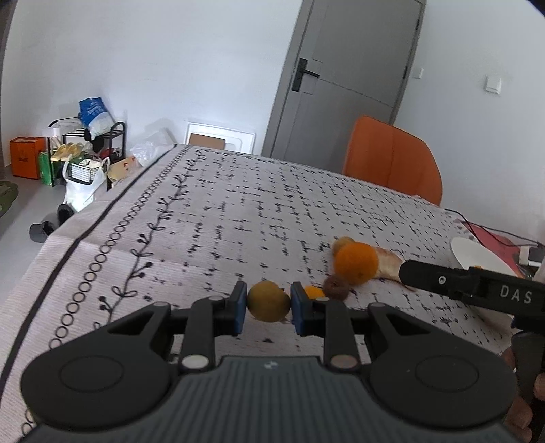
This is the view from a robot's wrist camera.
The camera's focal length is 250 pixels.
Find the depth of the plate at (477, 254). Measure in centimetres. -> 32.3
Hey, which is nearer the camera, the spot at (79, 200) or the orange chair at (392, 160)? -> orange chair at (392, 160)
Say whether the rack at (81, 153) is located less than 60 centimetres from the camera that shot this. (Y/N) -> N
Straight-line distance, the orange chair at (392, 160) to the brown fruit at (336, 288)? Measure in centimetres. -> 78.8
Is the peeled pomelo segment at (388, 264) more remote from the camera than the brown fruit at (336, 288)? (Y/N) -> Y
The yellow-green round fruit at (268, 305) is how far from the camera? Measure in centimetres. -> 12.7
